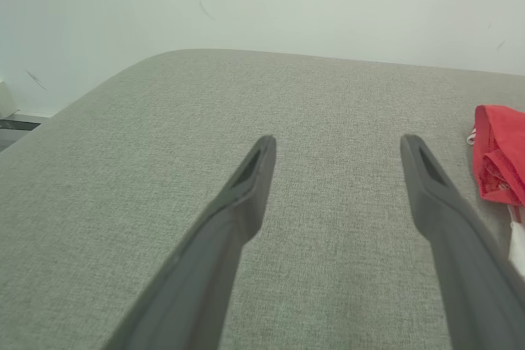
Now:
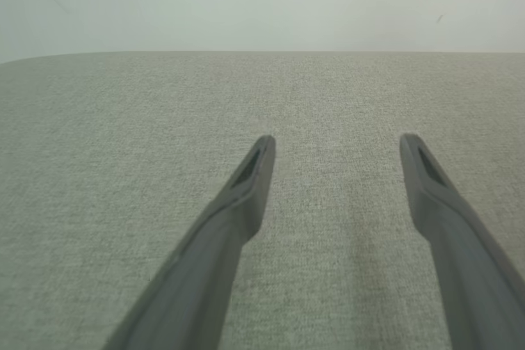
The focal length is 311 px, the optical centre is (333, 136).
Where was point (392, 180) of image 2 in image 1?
[457, 142]
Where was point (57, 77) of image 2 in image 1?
[225, 63]
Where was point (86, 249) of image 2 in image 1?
[283, 151]
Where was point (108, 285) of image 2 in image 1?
[299, 167]
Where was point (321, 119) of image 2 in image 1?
[409, 104]
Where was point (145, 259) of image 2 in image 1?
[316, 159]
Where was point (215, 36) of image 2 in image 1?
[315, 46]
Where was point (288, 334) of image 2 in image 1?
[397, 199]
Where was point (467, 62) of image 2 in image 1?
[519, 81]
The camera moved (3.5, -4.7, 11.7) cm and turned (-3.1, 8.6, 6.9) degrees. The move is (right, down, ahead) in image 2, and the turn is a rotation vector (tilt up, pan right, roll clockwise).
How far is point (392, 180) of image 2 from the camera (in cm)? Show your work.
Same point in image 1: (457, 142)
Lens distortion: small
With the camera's turn undone = (457, 142) rotated by (3.1, -8.6, -6.9) degrees = (405, 114)
Disparity in y = 114 - 180 = -66 px
Pixels from centre = 114 - 136 = -22 px
Depth = (focal length · move down - pixels from centre · move ahead) / disparity = (311 · (-4.7) - (-22) · 11.7) / (-66) = (-1461.7 - (-257.4)) / (-66) = -1204.3 / (-66) = 18.2 cm
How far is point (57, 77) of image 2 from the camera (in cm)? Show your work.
Same point in image 1: (225, 63)
Lens distortion: too large to triangulate
Depth by eye ≈ 28.2 cm
